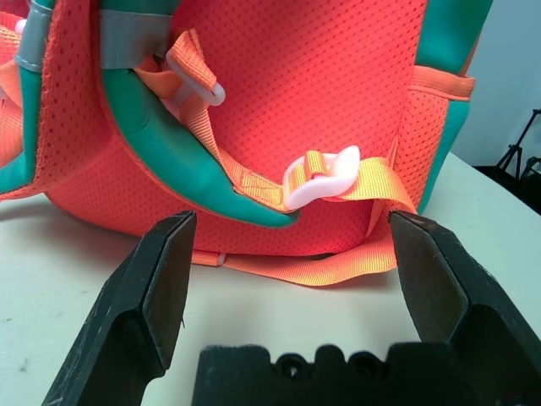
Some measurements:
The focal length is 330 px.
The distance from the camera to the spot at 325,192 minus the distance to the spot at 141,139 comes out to 0.8 inches.
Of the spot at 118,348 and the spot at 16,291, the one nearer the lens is the spot at 118,348.
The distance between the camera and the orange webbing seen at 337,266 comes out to 7.2 inches.
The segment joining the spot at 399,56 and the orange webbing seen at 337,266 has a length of 4.2 inches.
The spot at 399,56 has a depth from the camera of 5.8 inches.
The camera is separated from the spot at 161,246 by 3.6 inches.
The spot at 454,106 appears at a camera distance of 6.4 inches.
